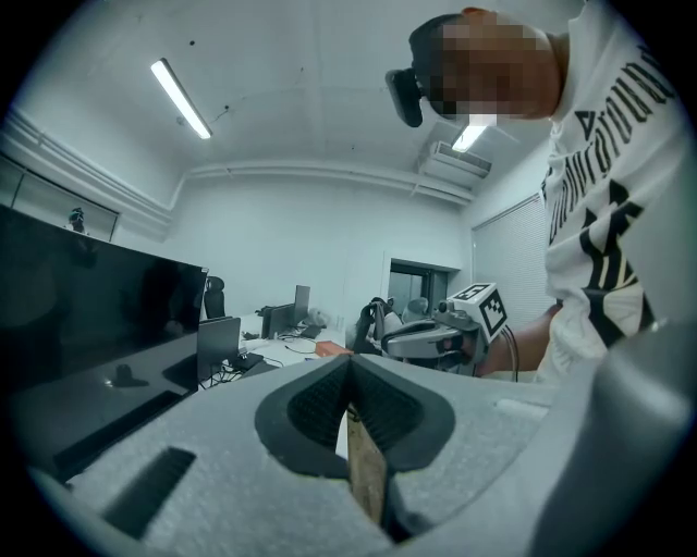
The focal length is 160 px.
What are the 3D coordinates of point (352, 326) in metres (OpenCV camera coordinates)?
(0.030, 0.694, 2.204)

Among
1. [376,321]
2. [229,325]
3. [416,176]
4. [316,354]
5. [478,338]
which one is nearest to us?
[478,338]

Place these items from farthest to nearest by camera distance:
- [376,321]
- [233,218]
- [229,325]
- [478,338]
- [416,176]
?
[233,218]
[416,176]
[376,321]
[229,325]
[478,338]

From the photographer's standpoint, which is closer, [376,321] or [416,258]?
[376,321]

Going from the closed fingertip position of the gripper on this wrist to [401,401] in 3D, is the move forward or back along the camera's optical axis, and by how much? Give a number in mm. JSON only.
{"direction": "back", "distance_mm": 46}

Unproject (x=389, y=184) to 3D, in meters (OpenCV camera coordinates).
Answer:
(0.560, -1.322, 2.140)

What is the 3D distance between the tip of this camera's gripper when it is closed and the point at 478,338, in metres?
0.195

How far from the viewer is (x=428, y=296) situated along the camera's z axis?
2557 millimetres

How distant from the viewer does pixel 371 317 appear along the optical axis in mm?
1442

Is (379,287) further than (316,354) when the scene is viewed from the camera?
Yes

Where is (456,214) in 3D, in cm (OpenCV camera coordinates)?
(185.9, -108.0, 248.0)

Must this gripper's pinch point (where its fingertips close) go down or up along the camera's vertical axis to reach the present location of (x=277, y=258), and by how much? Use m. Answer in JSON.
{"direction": "up", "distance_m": 0.319}

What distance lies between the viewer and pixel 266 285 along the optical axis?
87.25 inches

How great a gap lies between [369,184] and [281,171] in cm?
138.3

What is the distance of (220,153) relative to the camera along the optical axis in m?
2.127

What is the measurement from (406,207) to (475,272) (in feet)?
4.758

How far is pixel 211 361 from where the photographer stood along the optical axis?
0.521 m

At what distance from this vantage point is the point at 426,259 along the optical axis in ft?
7.723

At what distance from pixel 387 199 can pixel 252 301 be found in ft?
8.486

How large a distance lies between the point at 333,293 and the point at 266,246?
1.227 m

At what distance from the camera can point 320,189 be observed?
7.912ft

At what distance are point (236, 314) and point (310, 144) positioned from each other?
9.501 ft

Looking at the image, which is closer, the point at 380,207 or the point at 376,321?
the point at 376,321

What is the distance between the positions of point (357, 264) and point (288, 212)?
1339mm

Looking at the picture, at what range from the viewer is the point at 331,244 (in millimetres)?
2323

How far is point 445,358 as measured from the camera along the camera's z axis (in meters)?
0.213

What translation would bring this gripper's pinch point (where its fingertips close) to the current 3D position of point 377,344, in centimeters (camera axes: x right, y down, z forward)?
(29.4, 70.0, 162.4)
